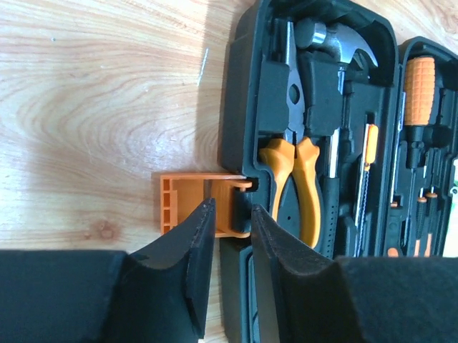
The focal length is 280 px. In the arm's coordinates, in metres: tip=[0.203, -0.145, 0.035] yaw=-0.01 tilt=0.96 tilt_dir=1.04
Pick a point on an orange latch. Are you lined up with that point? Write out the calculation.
Orange latch: pixel (183, 204)
Spot straight below the gripper: (231, 208)
Offset right in the image ≈ -0.018 m
Offset up in the image ≈ 0.001 m
Image right, in the arm's axes = (cos(yaw), sin(yaw)) = (cos(-0.01), sin(-0.01)) = (1.000, -0.010)
Image up, in the arm's axes = (-sin(yaw), cos(yaw)) = (0.010, 1.000)
Move = offset right × image right + offset up × image up = -0.018 × (1.000, -0.010) + 0.001 × (0.010, 1.000) = (-0.018, 0.001) m
Goal = tip + move = (0.203, -0.145) + (-0.018, 0.001) = (0.185, -0.144) m
Length of the move = √((-0.018)² + 0.001²) = 0.018 m
Lined up (within 0.02 m)? 0.018 < 0.02, so yes
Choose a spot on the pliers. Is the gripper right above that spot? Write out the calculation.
Pliers: pixel (298, 179)
Spot straight below the gripper: (231, 208)
Offset right in the image ≈ 0.057 m
Offset up in the image ≈ 0.013 m
Image right, in the arm's axes = (cos(yaw), sin(yaw)) = (cos(-0.01), sin(-0.01)) = (1.000, -0.010)
Image up, in the arm's axes = (-sin(yaw), cos(yaw)) = (0.010, 1.000)
Move = offset right × image right + offset up × image up = 0.057 × (1.000, -0.010) + 0.013 × (0.010, 1.000) = (0.057, 0.012) m
Goal = tip + move = (0.203, -0.145) + (0.057, 0.012) = (0.260, -0.133) m
Length of the move = √(0.057² + 0.012²) = 0.058 m
Lined up (within 0.02 m)? 0.058 ≥ 0.02, so no
